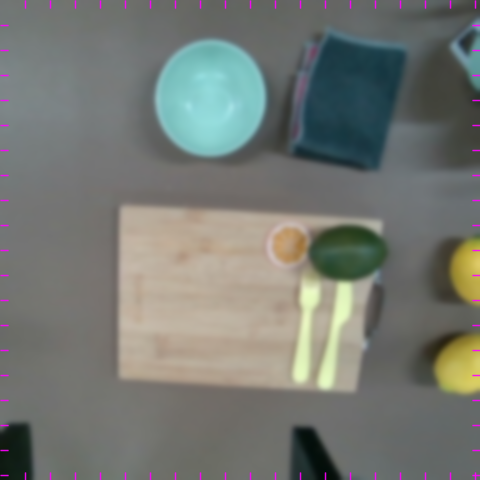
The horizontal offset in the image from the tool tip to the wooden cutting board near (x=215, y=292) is forty-one millimetres to the right.
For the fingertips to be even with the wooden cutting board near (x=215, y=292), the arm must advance four hundred twelve millimetres.
